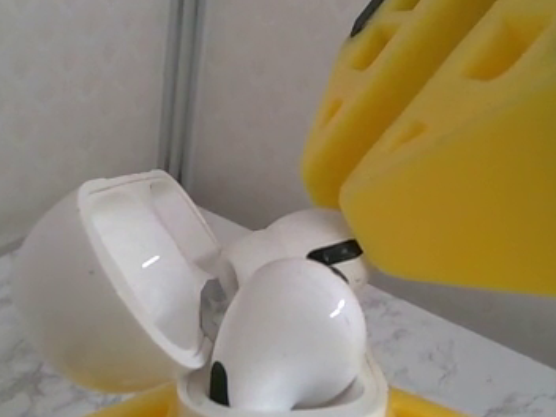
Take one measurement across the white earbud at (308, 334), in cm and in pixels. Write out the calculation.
Real size ≈ 1.4 cm
Endpoints: (218, 334), (365, 334)
Apparent size = 365 − 218 = 147 px
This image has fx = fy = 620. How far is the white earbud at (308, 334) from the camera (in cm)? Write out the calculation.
Distance from the camera = focal length × real size ÷ apparent size = 620 × 1.4 ÷ 147 = 5.9 cm
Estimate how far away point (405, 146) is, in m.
0.078
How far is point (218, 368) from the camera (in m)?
0.058
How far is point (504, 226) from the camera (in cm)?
7.3
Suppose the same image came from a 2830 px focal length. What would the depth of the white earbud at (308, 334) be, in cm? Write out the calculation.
Distance from the camera = focal length × real size ÷ apparent size = 2830 × 1.4 ÷ 147 = 27.0 cm
